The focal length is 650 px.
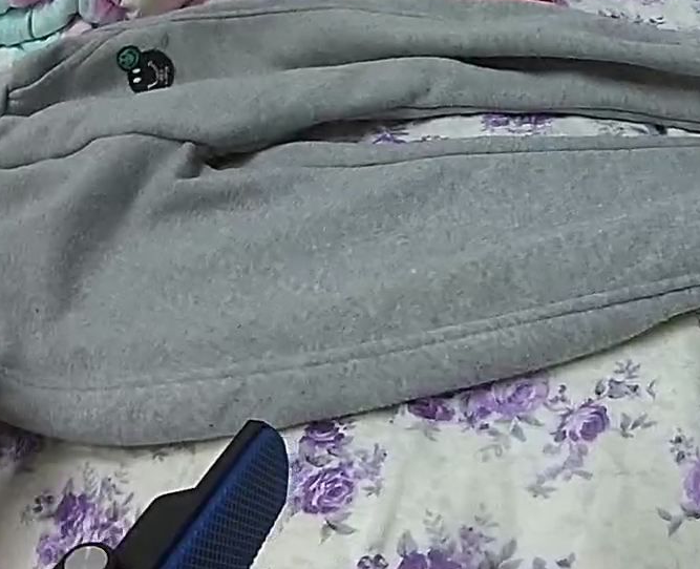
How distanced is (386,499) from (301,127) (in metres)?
0.236

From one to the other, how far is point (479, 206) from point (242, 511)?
24.3cm

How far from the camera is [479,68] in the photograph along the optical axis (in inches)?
14.85

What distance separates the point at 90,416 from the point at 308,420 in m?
0.093

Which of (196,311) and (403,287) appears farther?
(196,311)

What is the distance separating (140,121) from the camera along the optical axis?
37.8 cm

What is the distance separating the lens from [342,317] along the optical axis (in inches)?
9.96

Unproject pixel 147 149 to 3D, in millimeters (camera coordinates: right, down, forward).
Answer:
(-125, -76, 371)

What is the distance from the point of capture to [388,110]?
1.250ft

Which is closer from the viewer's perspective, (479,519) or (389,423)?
(479,519)

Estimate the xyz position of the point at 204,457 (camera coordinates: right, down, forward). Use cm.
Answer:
(-6.2, 6.9, 25.3)

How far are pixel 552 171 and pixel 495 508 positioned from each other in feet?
0.623

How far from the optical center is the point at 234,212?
0.350m

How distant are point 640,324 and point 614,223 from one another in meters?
0.043

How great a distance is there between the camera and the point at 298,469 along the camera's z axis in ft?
0.783

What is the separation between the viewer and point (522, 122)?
36.9 centimetres

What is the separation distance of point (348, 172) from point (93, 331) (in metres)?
0.161

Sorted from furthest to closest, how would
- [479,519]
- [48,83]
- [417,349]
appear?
[48,83]
[417,349]
[479,519]

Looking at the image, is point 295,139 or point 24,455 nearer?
point 24,455

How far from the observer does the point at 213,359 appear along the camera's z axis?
259mm

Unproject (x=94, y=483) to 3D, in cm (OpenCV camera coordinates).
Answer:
(-11.5, 8.4, 25.7)

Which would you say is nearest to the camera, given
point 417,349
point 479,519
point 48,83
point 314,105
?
point 479,519

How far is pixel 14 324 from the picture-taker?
0.314m
